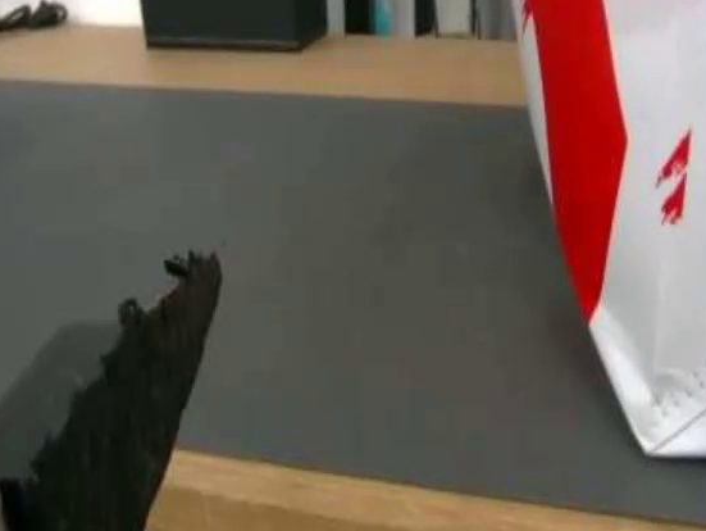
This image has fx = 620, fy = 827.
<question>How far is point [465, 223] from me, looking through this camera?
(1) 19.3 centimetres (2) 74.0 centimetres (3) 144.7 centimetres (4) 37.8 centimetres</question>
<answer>(4)</answer>
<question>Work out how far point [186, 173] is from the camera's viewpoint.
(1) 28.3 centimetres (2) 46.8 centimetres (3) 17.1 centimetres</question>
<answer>(2)</answer>
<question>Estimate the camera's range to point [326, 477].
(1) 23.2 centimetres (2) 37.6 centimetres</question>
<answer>(1)</answer>
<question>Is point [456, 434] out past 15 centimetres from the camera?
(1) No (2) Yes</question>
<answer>(2)</answer>
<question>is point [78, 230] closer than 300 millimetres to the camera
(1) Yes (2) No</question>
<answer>(2)</answer>
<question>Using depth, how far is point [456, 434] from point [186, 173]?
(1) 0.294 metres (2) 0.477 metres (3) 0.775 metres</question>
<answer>(1)</answer>
